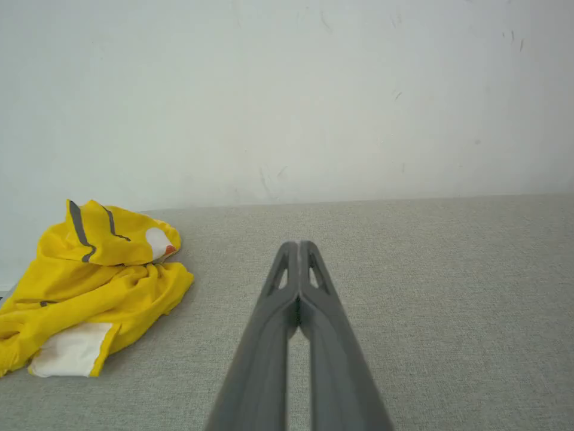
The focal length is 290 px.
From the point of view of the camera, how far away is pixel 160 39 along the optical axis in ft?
1.442

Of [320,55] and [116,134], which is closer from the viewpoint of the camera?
[320,55]

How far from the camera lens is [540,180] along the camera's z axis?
1.737ft

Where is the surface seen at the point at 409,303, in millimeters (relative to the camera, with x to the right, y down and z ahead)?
(109, 79, 256)

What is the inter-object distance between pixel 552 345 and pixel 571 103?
1.520 ft

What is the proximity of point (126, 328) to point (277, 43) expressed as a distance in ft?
1.341

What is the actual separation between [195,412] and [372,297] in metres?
0.164

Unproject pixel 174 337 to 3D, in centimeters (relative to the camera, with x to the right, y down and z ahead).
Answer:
(-9.5, 10.3, 25.8)

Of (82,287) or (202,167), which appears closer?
(82,287)

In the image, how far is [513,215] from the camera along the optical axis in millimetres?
365

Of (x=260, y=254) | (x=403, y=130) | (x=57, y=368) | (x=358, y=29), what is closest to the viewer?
(x=57, y=368)

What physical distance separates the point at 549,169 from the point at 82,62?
2.733 ft

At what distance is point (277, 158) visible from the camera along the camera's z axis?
541 mm

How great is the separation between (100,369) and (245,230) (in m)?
0.202

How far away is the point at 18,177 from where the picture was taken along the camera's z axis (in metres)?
0.596

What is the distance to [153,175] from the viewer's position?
0.579 metres

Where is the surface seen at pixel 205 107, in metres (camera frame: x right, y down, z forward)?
(-0.134, -0.178, 0.496)

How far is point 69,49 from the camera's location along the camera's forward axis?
454 millimetres

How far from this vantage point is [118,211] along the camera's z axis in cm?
27.7

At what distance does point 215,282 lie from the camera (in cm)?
30.7

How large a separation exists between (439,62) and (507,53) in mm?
105

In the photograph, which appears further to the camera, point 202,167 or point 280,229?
point 202,167

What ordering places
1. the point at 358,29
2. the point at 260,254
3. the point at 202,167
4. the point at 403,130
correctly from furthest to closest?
the point at 202,167
the point at 403,130
the point at 358,29
the point at 260,254
